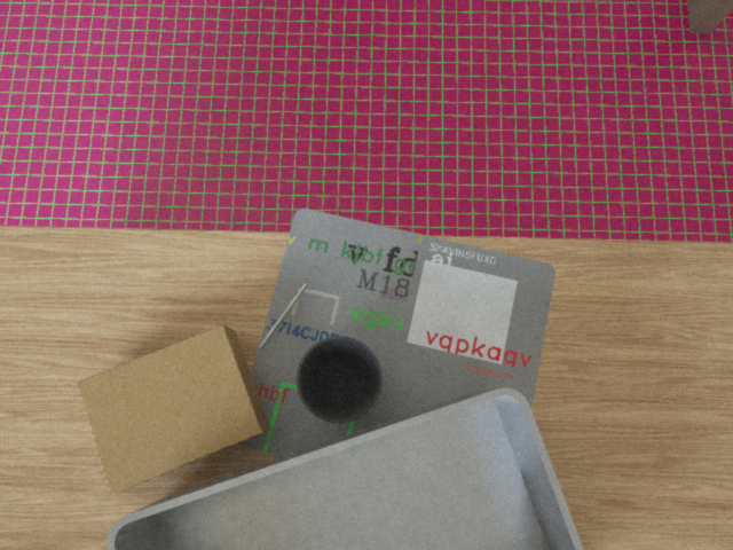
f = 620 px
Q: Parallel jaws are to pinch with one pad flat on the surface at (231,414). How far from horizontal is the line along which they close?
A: 90 degrees.
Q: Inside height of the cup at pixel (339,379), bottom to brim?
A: 0.06 metres.
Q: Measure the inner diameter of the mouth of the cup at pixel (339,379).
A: 0.07 metres.
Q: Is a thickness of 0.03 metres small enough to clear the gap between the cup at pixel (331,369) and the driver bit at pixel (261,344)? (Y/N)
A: Y.
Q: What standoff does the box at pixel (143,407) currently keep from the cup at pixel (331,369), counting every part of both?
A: 0.04 metres.
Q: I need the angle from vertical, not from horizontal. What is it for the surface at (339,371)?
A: 90 degrees.
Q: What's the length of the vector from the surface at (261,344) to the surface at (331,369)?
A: 0.07 metres.
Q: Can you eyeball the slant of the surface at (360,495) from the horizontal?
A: 0 degrees.
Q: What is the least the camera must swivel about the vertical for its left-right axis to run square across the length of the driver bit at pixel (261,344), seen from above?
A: 35 degrees.
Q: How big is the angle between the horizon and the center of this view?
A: 78 degrees.
